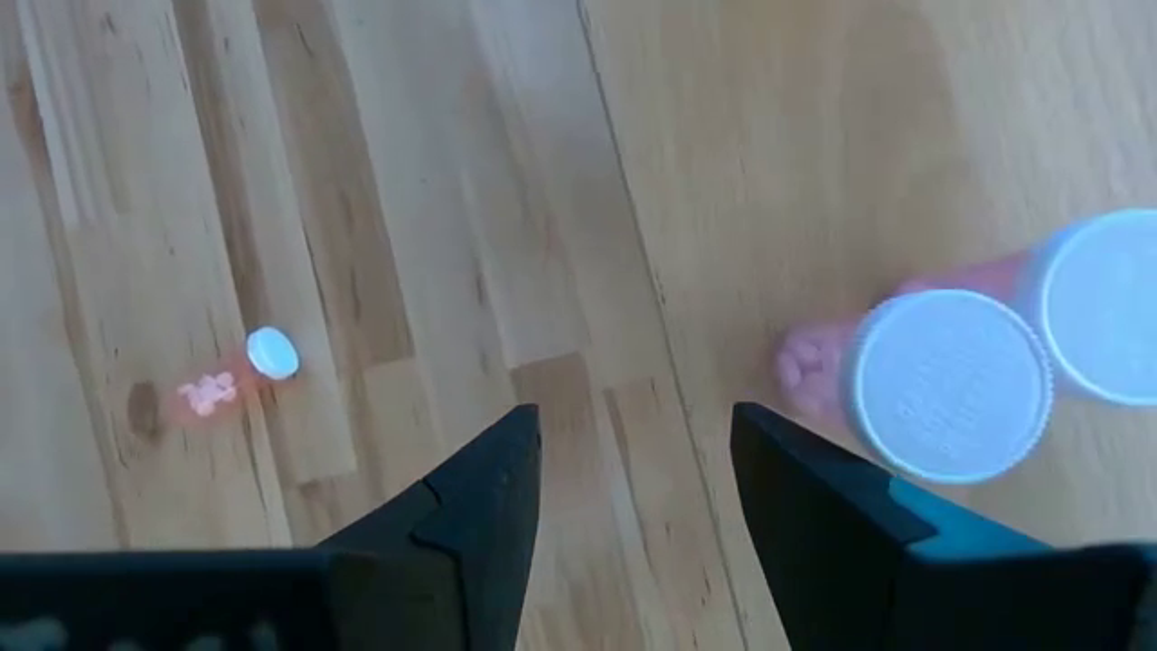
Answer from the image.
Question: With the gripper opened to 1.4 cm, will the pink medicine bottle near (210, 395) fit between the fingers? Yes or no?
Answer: no

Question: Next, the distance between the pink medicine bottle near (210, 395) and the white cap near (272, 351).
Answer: ~5 cm

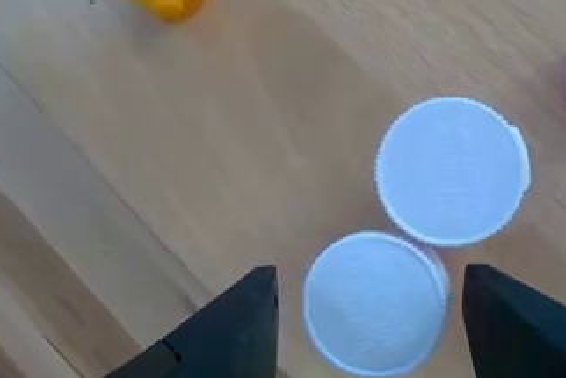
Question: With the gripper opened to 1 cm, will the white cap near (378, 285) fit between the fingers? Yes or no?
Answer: no

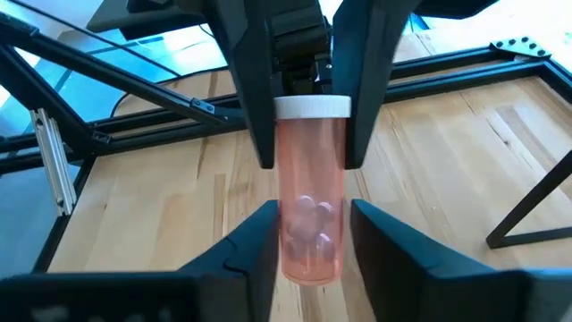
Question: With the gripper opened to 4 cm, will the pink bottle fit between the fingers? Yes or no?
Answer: yes

